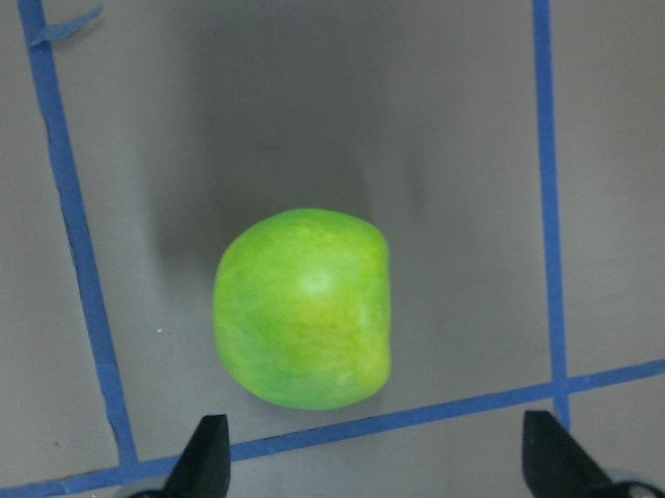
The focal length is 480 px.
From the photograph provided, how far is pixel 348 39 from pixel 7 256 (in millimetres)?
187

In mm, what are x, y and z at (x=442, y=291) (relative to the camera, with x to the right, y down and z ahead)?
(57, 22, 259)

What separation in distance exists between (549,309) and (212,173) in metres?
0.197

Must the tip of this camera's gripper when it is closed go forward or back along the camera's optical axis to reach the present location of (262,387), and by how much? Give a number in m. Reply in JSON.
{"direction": "forward", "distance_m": 0.033}

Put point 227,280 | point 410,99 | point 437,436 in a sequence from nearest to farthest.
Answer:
point 227,280
point 410,99
point 437,436

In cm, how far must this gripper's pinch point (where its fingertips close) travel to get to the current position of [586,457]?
6.5

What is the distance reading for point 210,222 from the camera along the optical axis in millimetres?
231

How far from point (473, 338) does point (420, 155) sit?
105 mm

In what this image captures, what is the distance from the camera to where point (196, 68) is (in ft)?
0.719

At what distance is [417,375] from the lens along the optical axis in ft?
0.867

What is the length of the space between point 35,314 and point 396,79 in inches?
8.06

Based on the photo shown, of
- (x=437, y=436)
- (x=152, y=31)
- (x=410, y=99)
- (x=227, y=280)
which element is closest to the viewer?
(x=227, y=280)

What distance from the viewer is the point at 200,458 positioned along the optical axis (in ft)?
0.394

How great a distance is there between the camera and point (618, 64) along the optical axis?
0.840 feet

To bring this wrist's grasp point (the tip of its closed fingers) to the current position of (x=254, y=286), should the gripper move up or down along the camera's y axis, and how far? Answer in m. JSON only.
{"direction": "up", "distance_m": 0.044}

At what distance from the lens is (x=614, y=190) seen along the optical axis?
0.268m

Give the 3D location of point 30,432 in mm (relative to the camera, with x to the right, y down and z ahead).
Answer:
(-148, 88, 232)

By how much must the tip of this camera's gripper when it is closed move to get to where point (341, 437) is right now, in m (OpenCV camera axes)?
(-0.009, 0.044, 0.103)

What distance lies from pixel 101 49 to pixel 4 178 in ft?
0.235

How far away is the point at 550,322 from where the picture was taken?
27.4 cm

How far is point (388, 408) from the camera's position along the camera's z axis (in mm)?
264

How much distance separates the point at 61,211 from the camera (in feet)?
0.719

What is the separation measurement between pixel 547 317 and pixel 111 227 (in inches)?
9.23

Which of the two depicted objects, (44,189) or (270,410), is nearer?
(44,189)

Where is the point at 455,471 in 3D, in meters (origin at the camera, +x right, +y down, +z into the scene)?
(0.070, 0.128, 0.279)

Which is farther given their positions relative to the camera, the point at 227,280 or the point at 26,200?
the point at 26,200

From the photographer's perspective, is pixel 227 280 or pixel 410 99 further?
pixel 410 99
